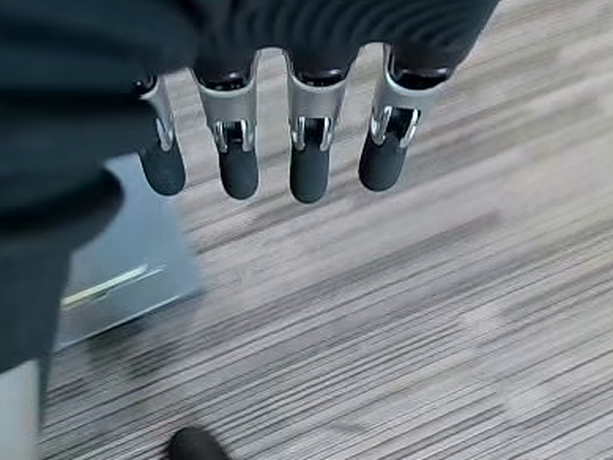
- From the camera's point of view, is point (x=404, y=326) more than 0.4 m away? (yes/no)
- Yes.
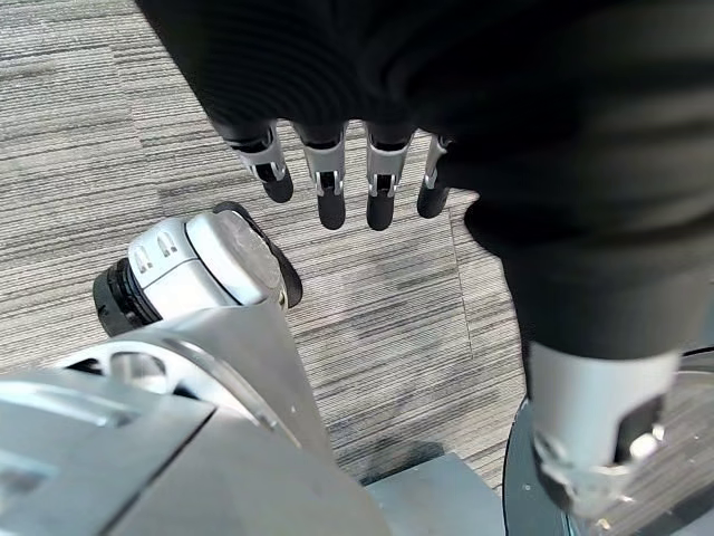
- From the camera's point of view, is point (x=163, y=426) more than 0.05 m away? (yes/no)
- Yes.
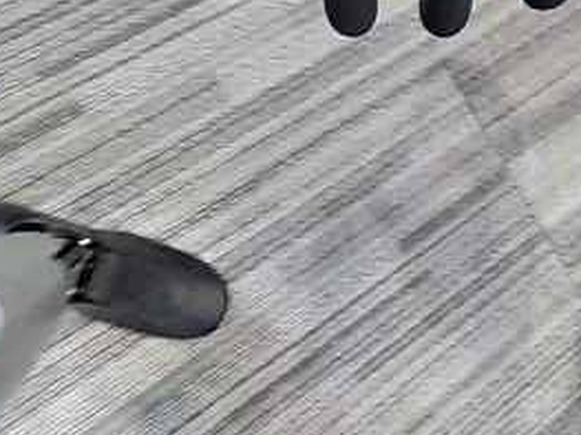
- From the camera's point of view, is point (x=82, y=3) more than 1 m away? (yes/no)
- No.
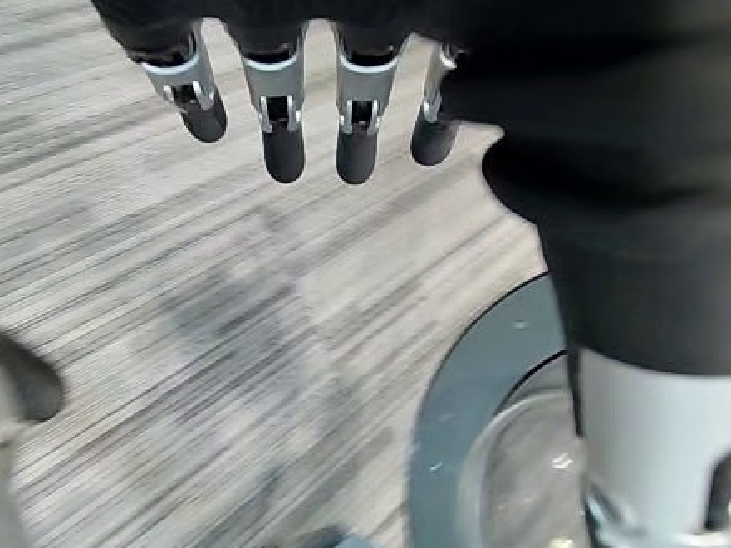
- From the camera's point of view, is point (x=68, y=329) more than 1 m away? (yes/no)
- No.
